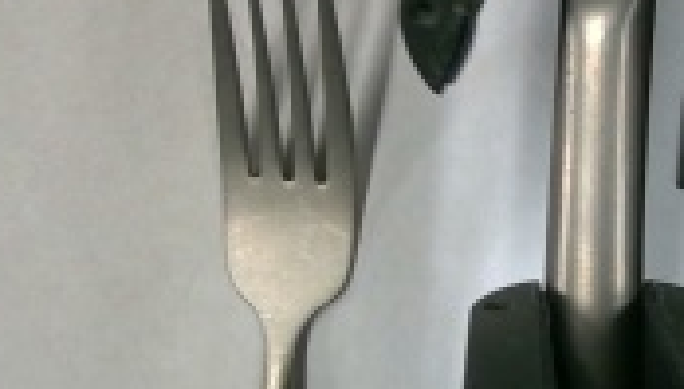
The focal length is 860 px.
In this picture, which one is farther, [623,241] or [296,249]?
[296,249]

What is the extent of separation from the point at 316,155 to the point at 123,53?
0.127 feet

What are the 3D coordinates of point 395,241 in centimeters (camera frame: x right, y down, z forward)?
(1.0, 0.9, 15.9)

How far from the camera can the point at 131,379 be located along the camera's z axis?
0.17 m

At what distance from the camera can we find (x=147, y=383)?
0.547 feet

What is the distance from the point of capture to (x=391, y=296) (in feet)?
0.52

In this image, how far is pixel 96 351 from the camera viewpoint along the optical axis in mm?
168

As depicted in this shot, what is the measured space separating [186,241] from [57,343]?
0.03 m

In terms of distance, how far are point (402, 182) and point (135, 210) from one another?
0.161 ft

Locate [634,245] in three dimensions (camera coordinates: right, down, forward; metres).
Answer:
(0.032, 0.005, 0.090)

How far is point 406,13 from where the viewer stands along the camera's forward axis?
0.11m

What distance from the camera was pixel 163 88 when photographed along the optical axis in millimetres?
167

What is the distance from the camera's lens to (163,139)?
0.547ft

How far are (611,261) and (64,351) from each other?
0.378 ft

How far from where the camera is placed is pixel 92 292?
0.553ft

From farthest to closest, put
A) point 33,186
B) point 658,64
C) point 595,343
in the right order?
1. point 33,186
2. point 658,64
3. point 595,343

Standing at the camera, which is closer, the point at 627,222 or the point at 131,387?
the point at 627,222
